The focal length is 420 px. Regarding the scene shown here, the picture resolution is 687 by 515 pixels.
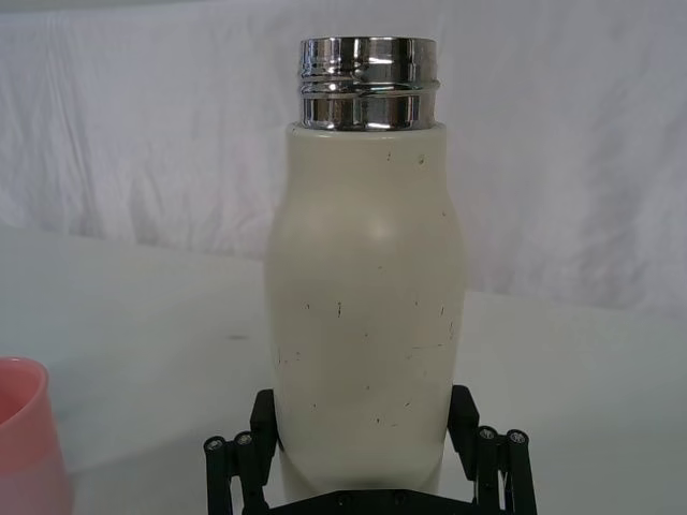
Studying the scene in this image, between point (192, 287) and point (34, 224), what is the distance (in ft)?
1.528

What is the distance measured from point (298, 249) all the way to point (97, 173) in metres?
0.678

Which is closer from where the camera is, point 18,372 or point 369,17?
point 18,372

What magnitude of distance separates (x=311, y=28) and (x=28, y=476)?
0.482m

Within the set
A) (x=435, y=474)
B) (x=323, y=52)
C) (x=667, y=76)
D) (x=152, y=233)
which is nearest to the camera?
(x=323, y=52)

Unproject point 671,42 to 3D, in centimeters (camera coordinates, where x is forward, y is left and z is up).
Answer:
(39.3, -30.3, 20.8)

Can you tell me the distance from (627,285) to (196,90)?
0.587 meters

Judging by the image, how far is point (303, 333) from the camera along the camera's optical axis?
0.401 ft

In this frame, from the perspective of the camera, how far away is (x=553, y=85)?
0.433 metres

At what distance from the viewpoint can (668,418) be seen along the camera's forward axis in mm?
295

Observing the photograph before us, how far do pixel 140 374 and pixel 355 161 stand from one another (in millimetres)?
313

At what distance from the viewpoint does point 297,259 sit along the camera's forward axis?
115 millimetres

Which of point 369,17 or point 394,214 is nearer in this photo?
point 394,214

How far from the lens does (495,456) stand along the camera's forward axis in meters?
0.141

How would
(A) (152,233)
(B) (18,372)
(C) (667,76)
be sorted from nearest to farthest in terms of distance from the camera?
(B) (18,372) < (C) (667,76) < (A) (152,233)

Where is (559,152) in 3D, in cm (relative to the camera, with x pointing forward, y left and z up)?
(45.4, -23.0, 12.1)

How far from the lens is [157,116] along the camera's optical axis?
58.9 cm

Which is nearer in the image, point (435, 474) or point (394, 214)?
point (394, 214)

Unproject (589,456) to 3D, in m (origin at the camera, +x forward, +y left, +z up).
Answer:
(0.265, -0.154, -0.122)

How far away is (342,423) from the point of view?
0.133 m

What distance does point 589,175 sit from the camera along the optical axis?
454 mm

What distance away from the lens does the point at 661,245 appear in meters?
0.459

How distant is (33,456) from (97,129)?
567 millimetres
